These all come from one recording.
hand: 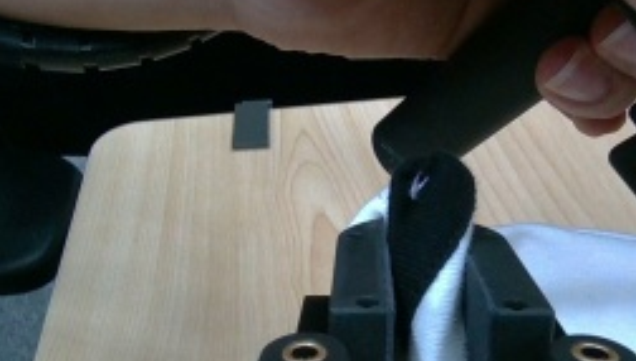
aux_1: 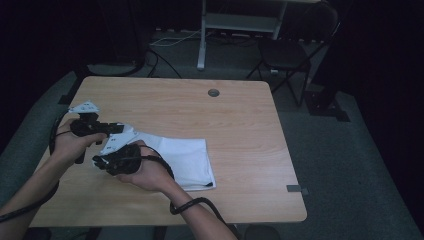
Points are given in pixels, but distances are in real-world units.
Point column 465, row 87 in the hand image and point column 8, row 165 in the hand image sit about 10.1 inches from each other.
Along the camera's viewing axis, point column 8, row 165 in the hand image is 11.8 inches out.
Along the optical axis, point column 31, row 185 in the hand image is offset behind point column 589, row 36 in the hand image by 7.1 inches.
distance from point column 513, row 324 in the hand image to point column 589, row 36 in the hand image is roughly 2.7 inches
